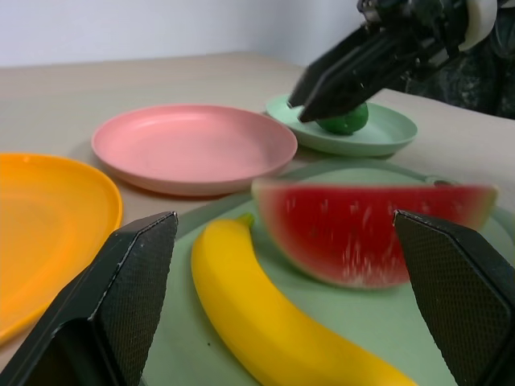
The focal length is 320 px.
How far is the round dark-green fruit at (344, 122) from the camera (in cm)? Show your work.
Actual span ≈ 5.3 cm
Opposite edges: (326, 130), (367, 114)
Span in the image = √((367 - 326)² + (130 - 114)²) = 44 px
Depth = focal length · actual span / span in the image = 320 · 5.3 / 44 = 38.5 cm
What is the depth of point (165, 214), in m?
0.094
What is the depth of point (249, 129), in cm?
37.8
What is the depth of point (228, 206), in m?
0.252
